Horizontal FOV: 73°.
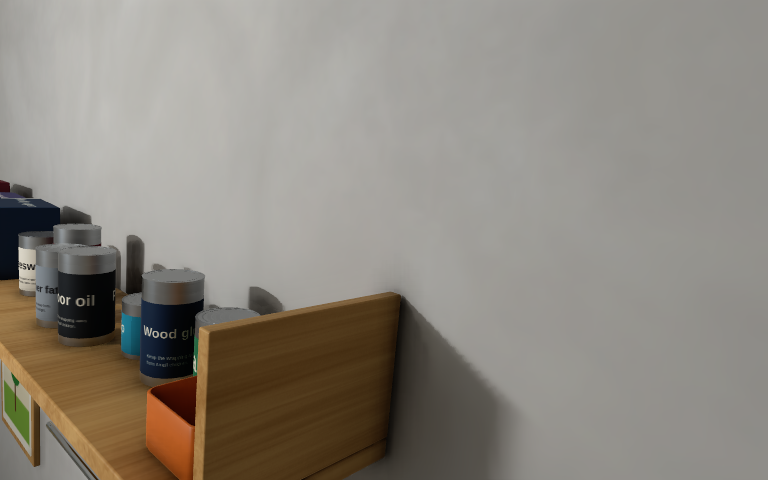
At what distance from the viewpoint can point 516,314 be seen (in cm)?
45.8

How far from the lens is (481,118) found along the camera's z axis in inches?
18.56

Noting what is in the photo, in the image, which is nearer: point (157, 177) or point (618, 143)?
point (618, 143)

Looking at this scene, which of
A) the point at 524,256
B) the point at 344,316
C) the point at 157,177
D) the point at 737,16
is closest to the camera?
the point at 737,16

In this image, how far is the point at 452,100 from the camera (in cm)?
49.1

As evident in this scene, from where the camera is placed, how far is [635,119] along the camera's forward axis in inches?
15.17

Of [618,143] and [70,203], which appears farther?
[70,203]

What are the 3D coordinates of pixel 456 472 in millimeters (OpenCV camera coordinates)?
(71, 227, 509)

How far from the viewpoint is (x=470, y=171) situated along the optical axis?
0.482 metres

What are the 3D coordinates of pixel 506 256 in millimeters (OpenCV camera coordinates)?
(108, 15, 461)

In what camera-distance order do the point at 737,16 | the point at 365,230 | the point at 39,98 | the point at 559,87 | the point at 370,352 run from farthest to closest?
the point at 39,98 → the point at 365,230 → the point at 370,352 → the point at 559,87 → the point at 737,16

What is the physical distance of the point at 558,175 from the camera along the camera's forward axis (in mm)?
426

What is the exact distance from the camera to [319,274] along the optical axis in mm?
630

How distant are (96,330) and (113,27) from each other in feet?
1.964

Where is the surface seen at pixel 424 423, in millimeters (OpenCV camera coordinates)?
(41, 187, 533)

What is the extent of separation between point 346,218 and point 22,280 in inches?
27.38

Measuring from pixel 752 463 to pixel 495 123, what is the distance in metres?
0.313

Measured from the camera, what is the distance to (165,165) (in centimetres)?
87.9

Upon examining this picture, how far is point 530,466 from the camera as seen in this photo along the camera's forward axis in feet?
1.496

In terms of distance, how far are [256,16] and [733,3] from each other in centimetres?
54.6

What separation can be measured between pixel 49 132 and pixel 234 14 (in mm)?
818

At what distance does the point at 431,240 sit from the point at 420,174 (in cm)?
6.7

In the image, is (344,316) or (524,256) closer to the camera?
(524,256)
